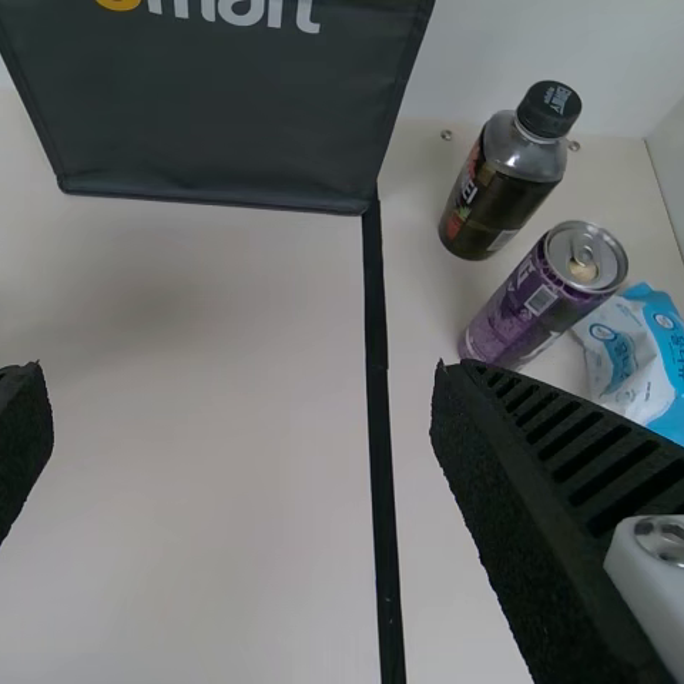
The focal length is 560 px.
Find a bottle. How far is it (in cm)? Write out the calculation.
Position in the image: (508, 178)
Edge pixels: (469, 259), (557, 82)
Size in the image = √((557 − 469)² + (259 − 82)²) = 198 px
Real size ≈ 16.4 cm
Distance = focal length × real size / size in the image = 560 × 16.4 / 198 = 46.4 cm
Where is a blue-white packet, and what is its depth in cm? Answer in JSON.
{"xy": [651, 365], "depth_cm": 42.1}
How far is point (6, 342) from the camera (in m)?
0.46
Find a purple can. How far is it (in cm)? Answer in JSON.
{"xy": [539, 299], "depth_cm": 36.8}
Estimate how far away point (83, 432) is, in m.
0.43
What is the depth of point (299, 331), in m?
0.48
